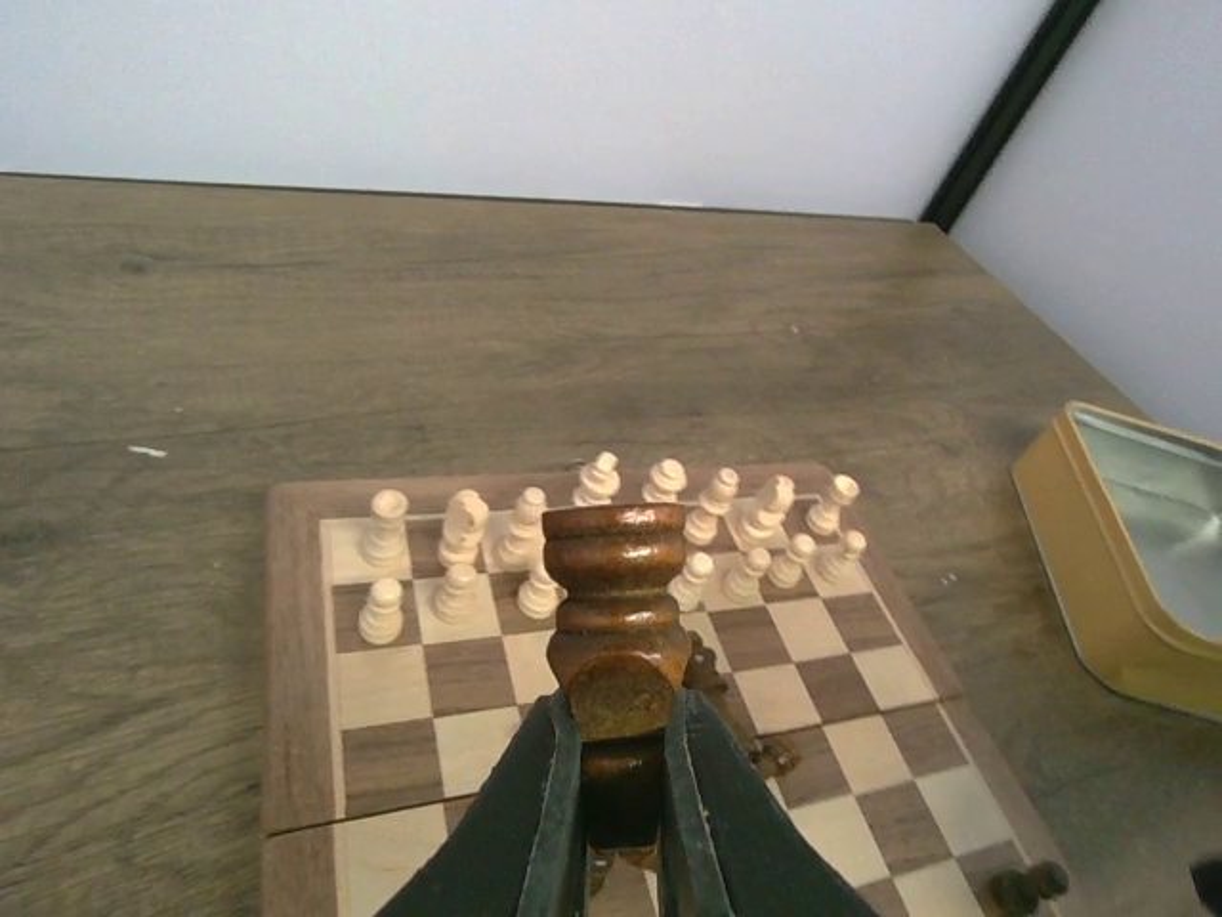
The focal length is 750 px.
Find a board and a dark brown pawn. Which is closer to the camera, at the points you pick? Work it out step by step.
Board: at (388, 734), depth ~ 25.5 cm
Dark brown pawn: at (617, 650), depth ~ 7.9 cm
Compare the depths: 7.9 < 25.5
Closer to the camera: dark brown pawn
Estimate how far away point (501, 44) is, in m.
0.528
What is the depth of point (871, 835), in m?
0.278
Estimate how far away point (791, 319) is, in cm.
57.4
